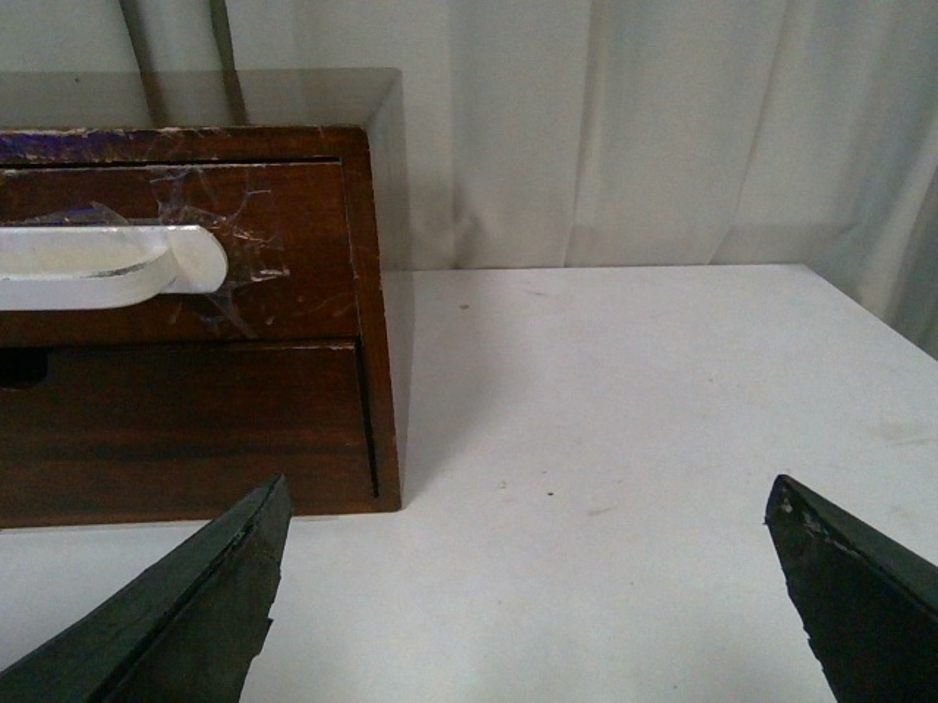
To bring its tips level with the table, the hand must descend 18.5cm.
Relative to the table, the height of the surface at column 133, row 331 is 12.9cm.
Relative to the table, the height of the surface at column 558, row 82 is 19.8cm.
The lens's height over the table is 25.6cm.
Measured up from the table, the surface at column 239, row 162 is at 20.3cm.
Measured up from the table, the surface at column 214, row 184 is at 19.4cm.
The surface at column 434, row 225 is 5.5cm above the table.
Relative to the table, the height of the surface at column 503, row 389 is 0.0cm.
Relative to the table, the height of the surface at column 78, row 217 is 18.2cm.
